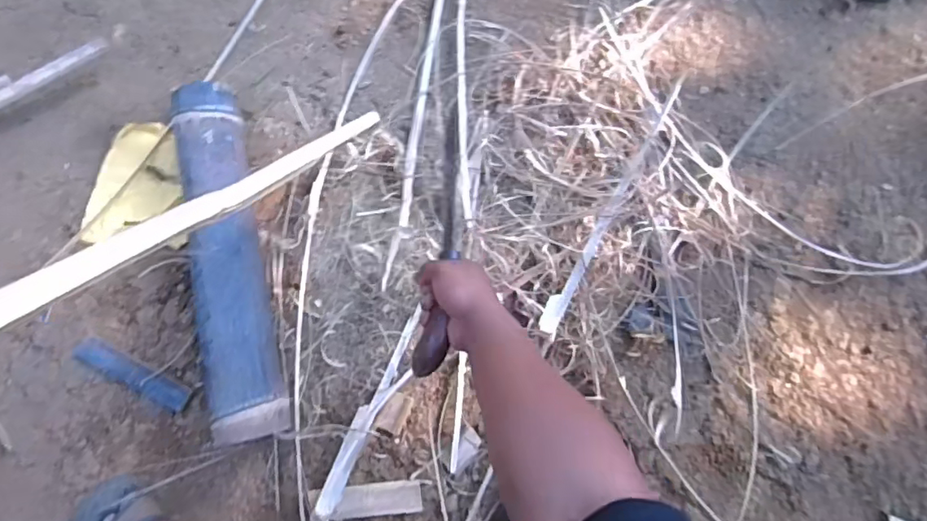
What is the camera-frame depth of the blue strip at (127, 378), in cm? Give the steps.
Edges: (76, 347), (187, 405)
Physical size across the line of sight ≈ 16.5 cm
Apparent size = √((187 - 76)² + (405 - 347)²) = 125 px
Focal length ≈ 550 px
Depth = focal length · physical size / apparent size = 550 · 16.5 / 125 = 72.6 cm
